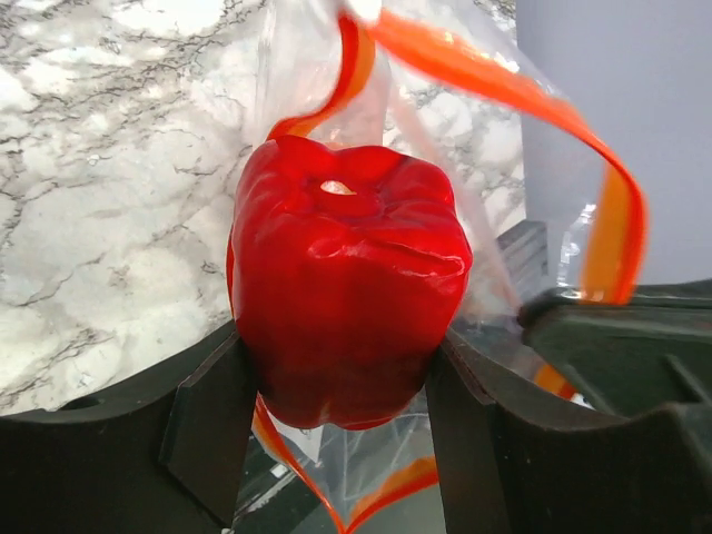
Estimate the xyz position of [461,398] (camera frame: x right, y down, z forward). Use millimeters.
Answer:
(21, 26, 88)

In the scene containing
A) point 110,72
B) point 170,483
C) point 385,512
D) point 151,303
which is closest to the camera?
point 170,483

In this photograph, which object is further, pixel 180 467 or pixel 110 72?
pixel 110 72

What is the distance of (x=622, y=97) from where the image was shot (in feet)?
1.777

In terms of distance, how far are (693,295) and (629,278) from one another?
2.4 centimetres

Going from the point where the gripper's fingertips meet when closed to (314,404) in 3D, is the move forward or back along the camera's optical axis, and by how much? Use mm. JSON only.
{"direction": "back", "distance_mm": 18}

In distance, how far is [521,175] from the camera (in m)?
0.623

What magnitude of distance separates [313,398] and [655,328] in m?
0.093

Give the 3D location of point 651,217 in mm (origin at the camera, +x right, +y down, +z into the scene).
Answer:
(390, -73, 575)

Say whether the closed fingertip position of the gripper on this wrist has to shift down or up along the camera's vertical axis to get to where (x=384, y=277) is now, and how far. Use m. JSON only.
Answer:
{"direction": "up", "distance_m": 0.018}

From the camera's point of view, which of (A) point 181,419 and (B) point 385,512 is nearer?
(A) point 181,419

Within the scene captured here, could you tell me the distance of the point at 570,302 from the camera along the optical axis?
0.366 ft

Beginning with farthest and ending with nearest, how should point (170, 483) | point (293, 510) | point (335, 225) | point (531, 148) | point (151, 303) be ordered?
1. point (531, 148)
2. point (293, 510)
3. point (151, 303)
4. point (335, 225)
5. point (170, 483)

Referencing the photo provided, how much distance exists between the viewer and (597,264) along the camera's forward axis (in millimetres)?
107

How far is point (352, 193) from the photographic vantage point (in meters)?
0.116

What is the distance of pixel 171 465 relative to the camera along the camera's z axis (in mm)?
76

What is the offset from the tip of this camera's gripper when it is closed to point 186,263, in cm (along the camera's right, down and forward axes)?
(-11.7, -2.5, 16.2)

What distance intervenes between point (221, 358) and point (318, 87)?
1.033ft

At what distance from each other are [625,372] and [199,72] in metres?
0.303

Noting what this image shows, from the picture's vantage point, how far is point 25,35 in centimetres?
23.1

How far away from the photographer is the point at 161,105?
283 millimetres

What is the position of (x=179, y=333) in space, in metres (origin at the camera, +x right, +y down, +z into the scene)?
(-0.130, 0.044, 0.316)

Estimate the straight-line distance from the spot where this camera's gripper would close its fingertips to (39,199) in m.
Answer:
0.210

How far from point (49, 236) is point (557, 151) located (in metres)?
0.612

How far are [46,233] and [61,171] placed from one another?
0.037 m

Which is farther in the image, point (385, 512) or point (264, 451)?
point (385, 512)

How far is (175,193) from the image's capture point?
298 mm
